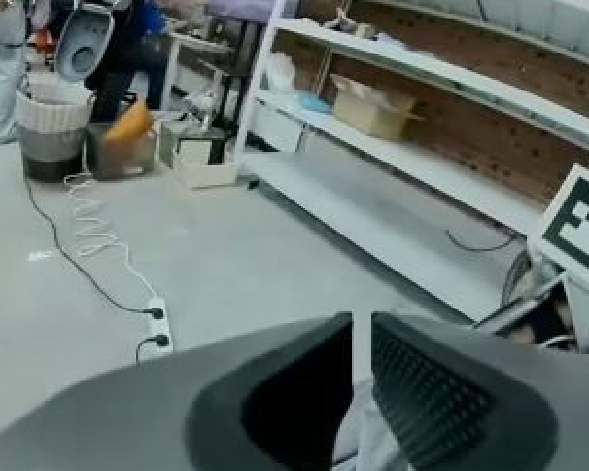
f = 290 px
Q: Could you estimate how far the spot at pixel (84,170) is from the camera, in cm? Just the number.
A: 146.4
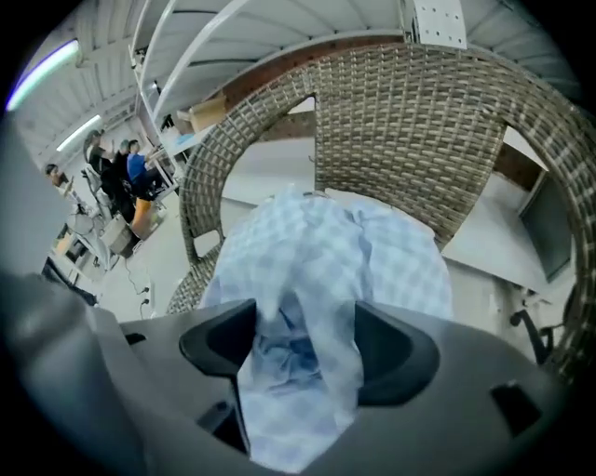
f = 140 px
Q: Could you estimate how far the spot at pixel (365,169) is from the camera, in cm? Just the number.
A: 20.7
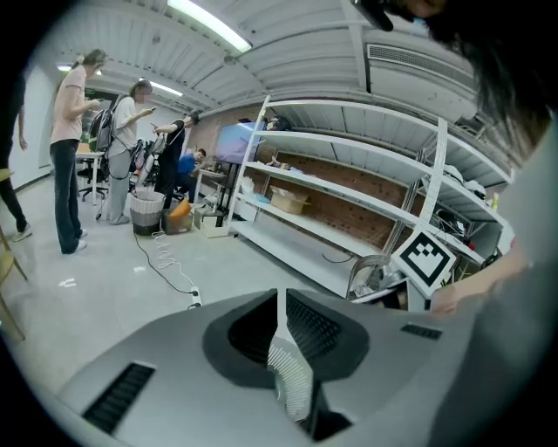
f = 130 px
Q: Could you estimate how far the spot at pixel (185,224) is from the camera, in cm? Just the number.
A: 142.9
